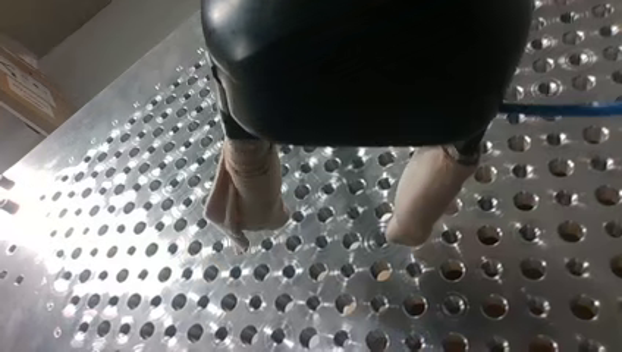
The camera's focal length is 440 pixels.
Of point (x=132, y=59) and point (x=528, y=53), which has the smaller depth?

Point (x=528, y=53).

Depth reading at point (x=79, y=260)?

25.8 cm.

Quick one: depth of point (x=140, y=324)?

21.7 cm.

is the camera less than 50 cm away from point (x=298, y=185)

Yes.

